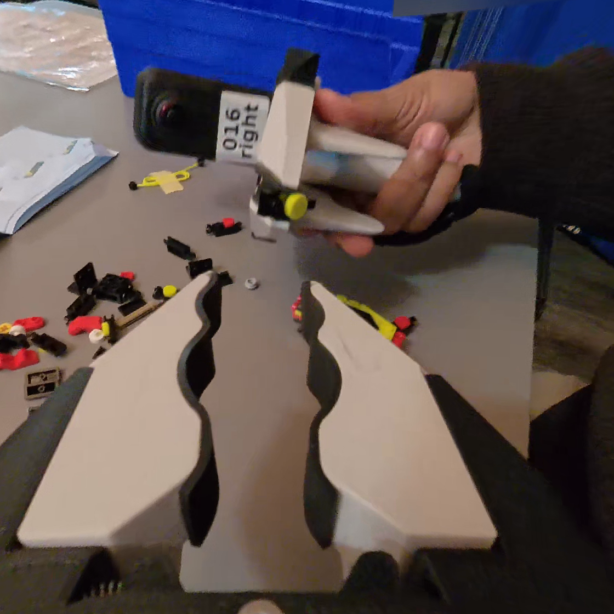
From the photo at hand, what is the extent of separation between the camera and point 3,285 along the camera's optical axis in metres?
0.256

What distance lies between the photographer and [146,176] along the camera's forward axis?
0.366 meters

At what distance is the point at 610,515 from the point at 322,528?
15.6cm

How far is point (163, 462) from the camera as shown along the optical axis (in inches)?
2.80

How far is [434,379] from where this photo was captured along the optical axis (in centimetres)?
9.5

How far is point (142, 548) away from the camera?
6.0cm

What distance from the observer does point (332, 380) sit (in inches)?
3.94

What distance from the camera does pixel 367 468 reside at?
0.241ft

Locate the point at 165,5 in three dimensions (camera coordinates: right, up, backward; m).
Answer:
(-0.129, 0.263, -0.390)

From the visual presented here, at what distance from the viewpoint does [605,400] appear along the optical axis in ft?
0.734

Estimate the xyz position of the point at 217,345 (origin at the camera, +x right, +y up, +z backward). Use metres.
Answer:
(-0.054, -0.023, -0.250)

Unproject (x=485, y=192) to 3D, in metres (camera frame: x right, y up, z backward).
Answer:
(0.106, 0.069, -0.286)

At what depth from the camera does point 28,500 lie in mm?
63
